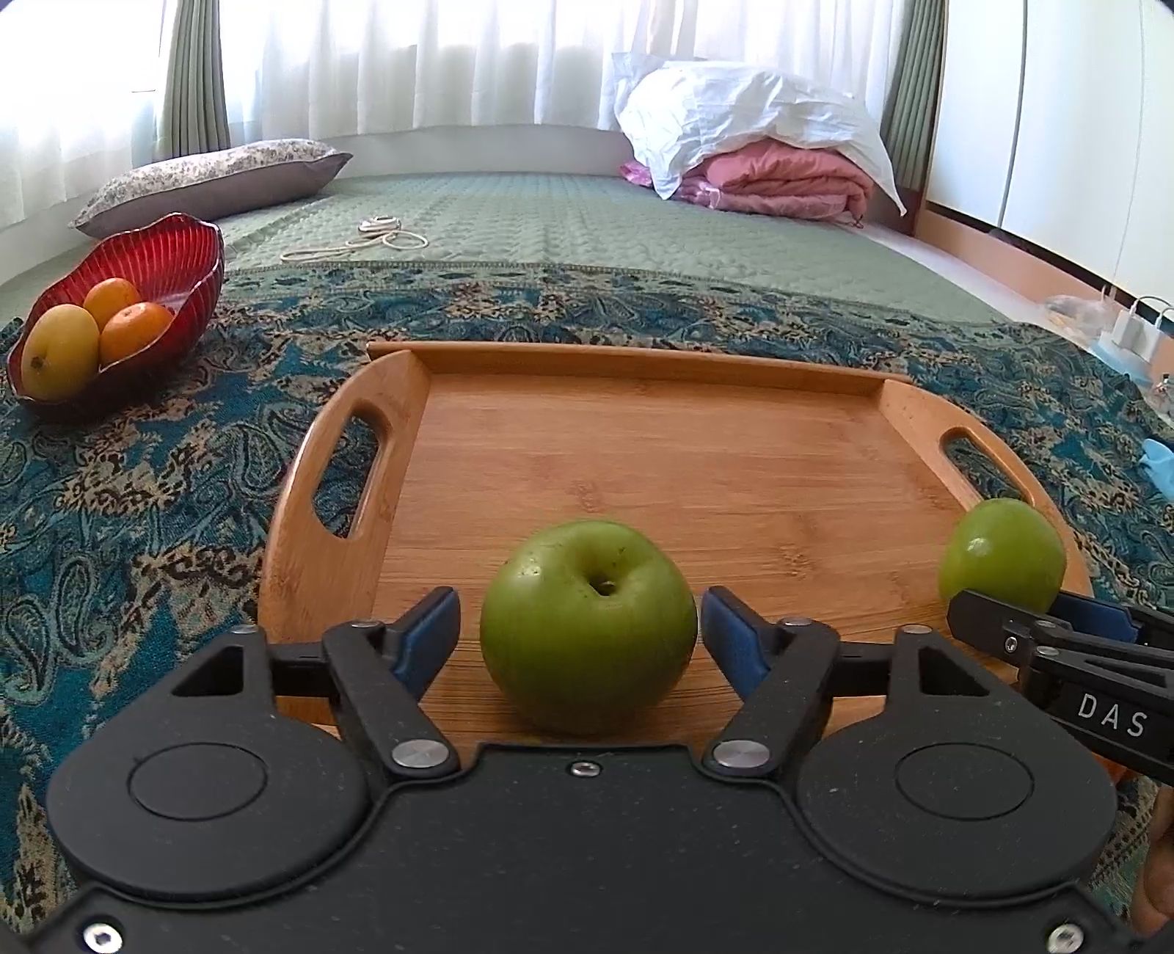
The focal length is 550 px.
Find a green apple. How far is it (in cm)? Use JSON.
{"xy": [588, 617], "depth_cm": 12.3}
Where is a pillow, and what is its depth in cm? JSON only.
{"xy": [221, 183], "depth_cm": 88.7}
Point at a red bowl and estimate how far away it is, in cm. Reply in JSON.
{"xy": [173, 260], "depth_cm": 36.2}
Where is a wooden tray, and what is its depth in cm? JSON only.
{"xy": [805, 488], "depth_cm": 26.0}
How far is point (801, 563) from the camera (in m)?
0.216
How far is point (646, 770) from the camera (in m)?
0.058
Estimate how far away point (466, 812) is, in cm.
5.0
